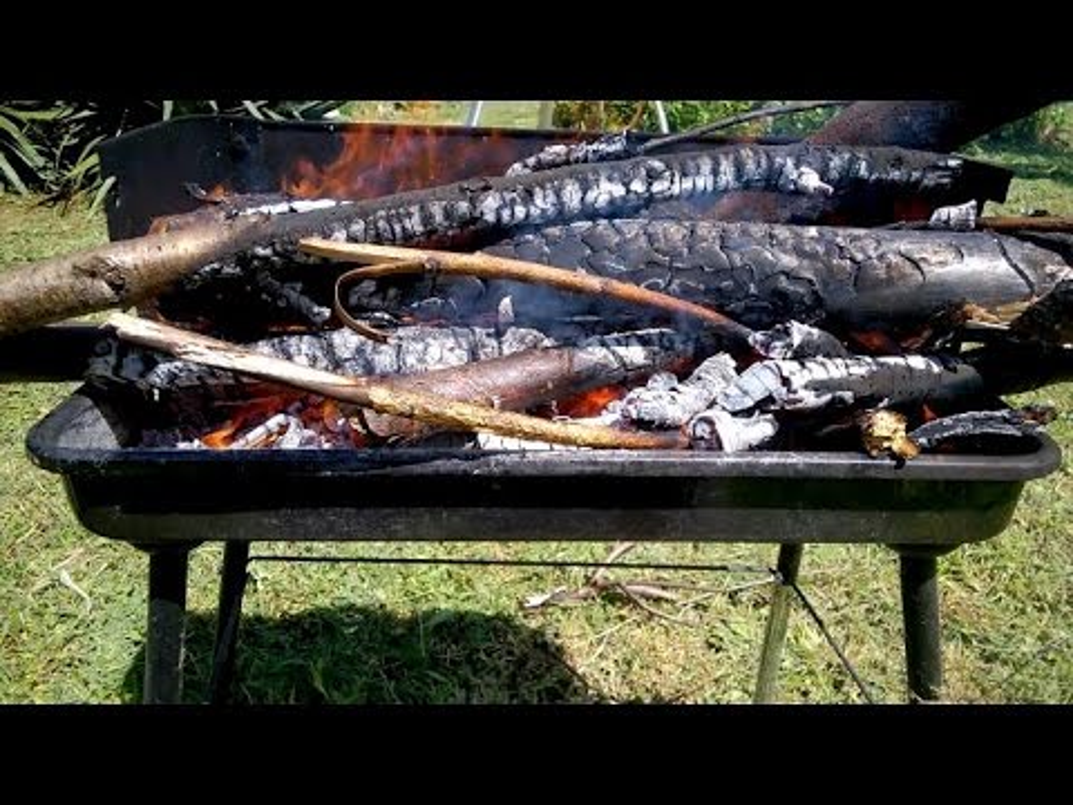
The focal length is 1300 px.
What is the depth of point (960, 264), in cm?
113.1
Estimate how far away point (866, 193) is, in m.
1.270
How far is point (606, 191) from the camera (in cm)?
123.5
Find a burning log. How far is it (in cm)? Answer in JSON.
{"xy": [381, 394], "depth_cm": 103.9}
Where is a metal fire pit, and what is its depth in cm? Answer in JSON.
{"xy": [466, 477], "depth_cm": 98.8}
